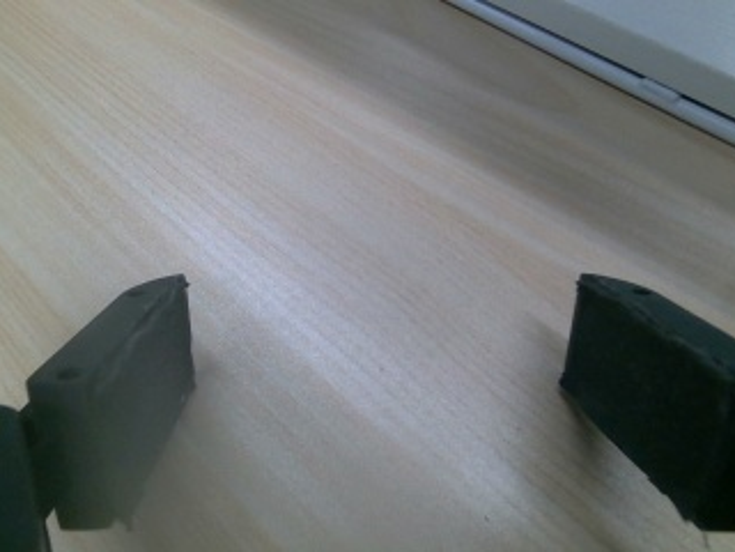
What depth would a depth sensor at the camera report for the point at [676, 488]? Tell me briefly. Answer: It's about 6.5 centimeters away.
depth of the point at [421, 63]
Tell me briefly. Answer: 14.9 centimeters from the camera.
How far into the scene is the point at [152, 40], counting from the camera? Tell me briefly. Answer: It's roughly 15.1 centimeters from the lens.
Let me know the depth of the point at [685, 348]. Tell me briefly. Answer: 6.3 centimeters.
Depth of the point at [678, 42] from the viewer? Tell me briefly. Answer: Approximately 13.2 centimeters.
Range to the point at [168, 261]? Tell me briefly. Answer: 11.3 centimeters, roughly.
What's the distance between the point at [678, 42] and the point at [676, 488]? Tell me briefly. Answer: approx 11.7 centimeters
